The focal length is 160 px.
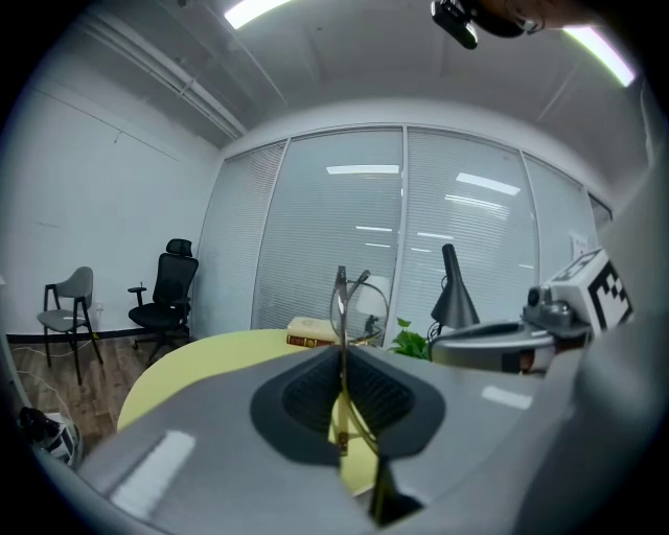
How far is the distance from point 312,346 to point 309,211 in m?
0.93

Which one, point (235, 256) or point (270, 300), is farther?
point (235, 256)

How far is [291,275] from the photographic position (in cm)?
114.2

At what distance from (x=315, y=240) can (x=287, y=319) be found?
0.61 meters

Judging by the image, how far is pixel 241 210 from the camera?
1.38 m

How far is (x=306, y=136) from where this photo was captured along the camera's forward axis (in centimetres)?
127.5

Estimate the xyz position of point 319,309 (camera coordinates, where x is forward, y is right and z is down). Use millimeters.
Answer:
(1055, -120, 299)

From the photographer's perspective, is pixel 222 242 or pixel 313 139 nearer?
pixel 313 139

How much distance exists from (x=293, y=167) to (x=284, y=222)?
0.54 metres

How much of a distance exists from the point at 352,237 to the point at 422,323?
2.328 feet

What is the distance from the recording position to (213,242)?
146.9 centimetres

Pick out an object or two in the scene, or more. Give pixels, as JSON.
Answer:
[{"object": "glasses", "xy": [350, 298]}]

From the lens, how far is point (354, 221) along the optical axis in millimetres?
1053

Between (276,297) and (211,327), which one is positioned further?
(211,327)

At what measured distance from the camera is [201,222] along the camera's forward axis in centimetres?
157.1

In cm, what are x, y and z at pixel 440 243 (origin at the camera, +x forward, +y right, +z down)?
(88.4, 65.2, -14.2)

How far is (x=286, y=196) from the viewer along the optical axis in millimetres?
1237

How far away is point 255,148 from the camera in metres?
1.46
